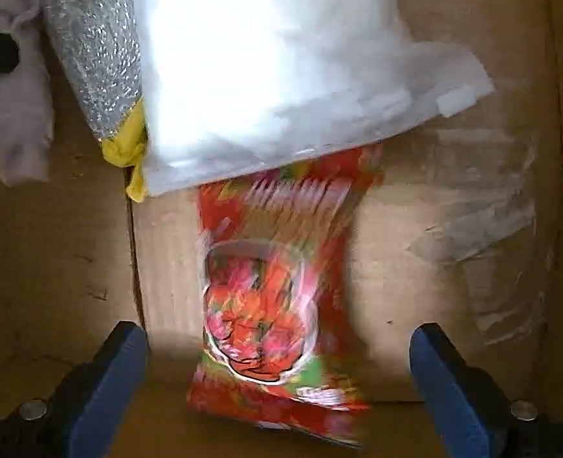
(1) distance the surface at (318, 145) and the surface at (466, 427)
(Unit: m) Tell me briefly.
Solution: approx 0.084 metres
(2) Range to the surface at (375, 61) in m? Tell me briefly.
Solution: I'd estimate 0.096 metres.
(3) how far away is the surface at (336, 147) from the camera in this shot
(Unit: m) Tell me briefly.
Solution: The depth is 0.114 metres.
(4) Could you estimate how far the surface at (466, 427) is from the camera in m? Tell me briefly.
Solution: 0.074 metres from the camera.
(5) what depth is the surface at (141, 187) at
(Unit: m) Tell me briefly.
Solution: The depth is 0.169 metres.
